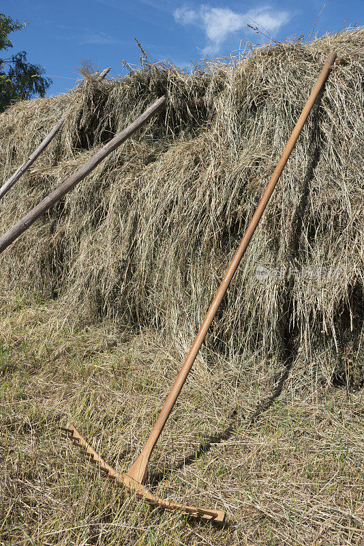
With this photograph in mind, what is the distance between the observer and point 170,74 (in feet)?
11.9

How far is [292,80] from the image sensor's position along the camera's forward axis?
2.94 meters

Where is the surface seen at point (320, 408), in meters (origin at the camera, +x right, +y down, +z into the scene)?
(0.90, 0.87, 2.43)

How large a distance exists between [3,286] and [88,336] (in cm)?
157

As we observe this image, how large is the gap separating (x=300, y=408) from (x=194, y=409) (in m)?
0.69

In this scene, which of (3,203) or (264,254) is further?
(3,203)

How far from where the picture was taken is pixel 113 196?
3.47 metres

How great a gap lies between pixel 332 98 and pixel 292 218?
93 centimetres

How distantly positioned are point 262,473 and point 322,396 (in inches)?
33.4

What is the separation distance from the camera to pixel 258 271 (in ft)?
8.88

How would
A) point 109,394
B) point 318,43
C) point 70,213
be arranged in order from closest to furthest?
point 109,394
point 318,43
point 70,213

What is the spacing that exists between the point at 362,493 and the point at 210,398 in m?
0.98

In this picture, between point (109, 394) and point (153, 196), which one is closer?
point (109, 394)

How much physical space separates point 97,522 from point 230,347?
60.4 inches

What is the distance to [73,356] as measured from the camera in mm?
2949

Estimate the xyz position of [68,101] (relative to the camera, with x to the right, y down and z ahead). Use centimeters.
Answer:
(-141, -212, 466)

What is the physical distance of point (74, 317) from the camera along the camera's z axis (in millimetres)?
3447

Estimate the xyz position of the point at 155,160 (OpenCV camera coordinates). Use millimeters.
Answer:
(-261, -1088, 3650)

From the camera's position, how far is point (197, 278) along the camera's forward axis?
9.72ft

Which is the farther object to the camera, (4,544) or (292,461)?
(292,461)

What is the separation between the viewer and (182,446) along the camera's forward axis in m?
2.08

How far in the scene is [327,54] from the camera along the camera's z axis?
2902mm

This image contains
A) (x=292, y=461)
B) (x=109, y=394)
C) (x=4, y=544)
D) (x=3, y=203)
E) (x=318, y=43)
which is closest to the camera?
(x=4, y=544)
